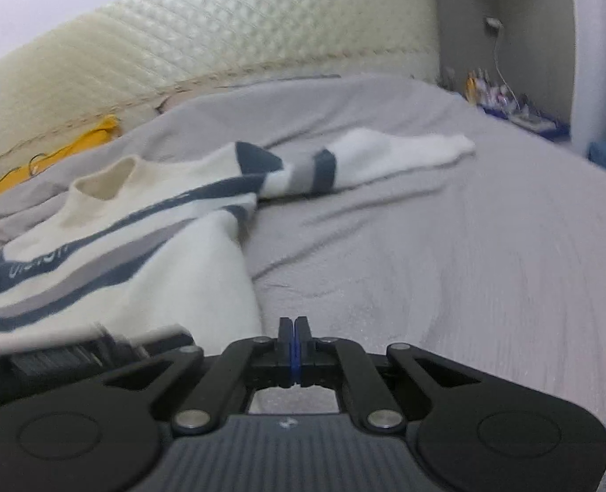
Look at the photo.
**Question:** So how far is the spot at pixel column 131, row 126 from the grey bed sheet @ column 462, row 247? [centimetres]
**Answer:** It comes to 91.1cm.

**Question:** Range to the cream sweater @ column 130, row 255? [centimetres]
**Answer:** Maybe 33.5cm.

**Question:** What distance separates the quilted cream headboard @ column 196, row 52 from the spot at pixel column 417, row 206? [centimetres]
**Answer:** Somewhere around 77.3cm.

**Question:** Which is at a greater distance from the camera, the quilted cream headboard @ column 196, row 52 or the grey bed sheet @ column 462, row 247?
**Answer:** The quilted cream headboard is farther.

**Question:** How far is the spot at pixel column 429, row 46 from where the picture was taken? [centimetres]
**Answer:** 94.1cm or so.

**Question:** Which is closer to where the photo was taken from, the spot at pixel column 541, row 131 or the spot at pixel column 318, row 249?
**Answer:** The spot at pixel column 318, row 249.

